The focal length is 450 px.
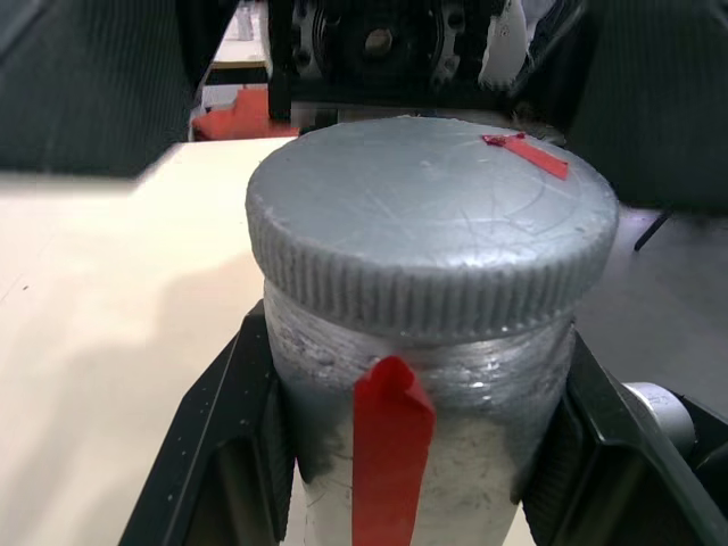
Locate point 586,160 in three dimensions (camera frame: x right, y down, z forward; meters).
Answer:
(0.034, -0.017, 0.068)

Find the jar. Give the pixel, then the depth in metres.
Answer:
[427, 456], 0.058 metres

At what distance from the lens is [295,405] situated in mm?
64

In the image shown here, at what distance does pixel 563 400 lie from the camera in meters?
0.063

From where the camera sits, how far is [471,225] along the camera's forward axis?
0.054 m

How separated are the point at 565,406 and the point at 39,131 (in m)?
0.087

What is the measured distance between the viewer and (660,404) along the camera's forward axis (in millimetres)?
310

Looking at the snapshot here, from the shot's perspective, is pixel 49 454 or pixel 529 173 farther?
pixel 49 454

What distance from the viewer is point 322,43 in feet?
0.340

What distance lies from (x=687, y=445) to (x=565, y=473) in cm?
32.3

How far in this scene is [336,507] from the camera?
0.070 metres

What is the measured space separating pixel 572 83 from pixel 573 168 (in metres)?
0.015

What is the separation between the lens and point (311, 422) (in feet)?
0.208

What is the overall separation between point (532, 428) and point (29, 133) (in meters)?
0.084

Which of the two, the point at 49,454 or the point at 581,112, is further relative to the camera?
the point at 49,454

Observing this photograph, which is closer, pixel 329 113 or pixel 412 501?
pixel 412 501

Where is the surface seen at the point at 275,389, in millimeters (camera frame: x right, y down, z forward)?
(-13, 17, 64)

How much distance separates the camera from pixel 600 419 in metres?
0.059
